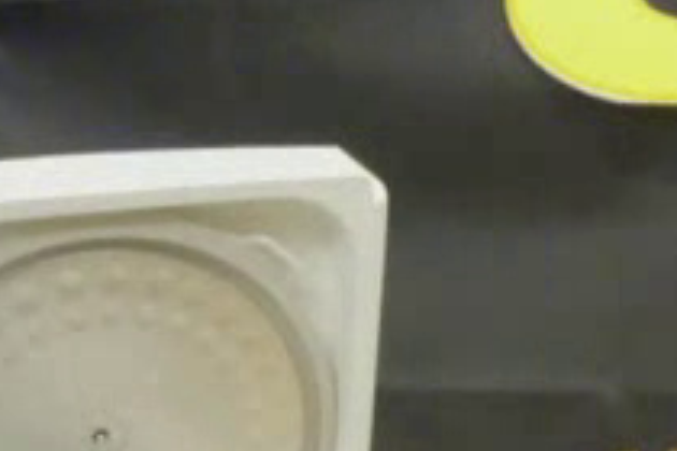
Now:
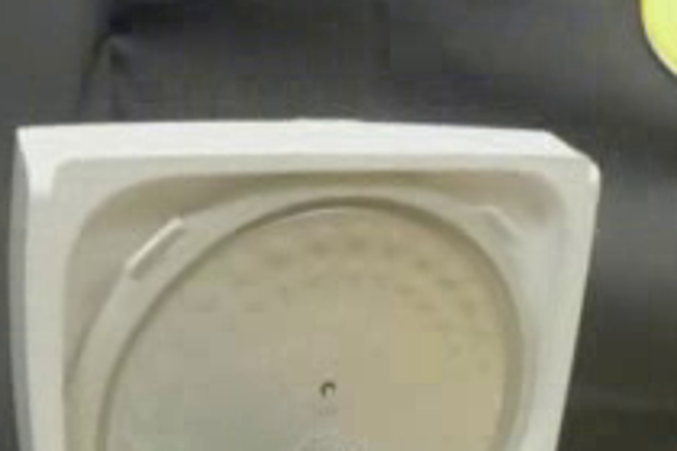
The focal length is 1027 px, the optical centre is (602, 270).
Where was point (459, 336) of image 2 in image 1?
[244, 373]
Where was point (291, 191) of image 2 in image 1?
[35, 238]
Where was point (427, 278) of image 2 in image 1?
[199, 316]
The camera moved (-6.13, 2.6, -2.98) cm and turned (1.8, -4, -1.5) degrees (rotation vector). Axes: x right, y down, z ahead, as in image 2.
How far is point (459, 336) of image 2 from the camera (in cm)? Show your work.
In image 1: (244, 373)
Lens distortion: too large to triangulate
Depth ≈ 45.1 cm
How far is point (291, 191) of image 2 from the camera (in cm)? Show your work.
In image 1: (35, 238)
Lens distortion: too large to triangulate
Depth ≈ 35.4 cm
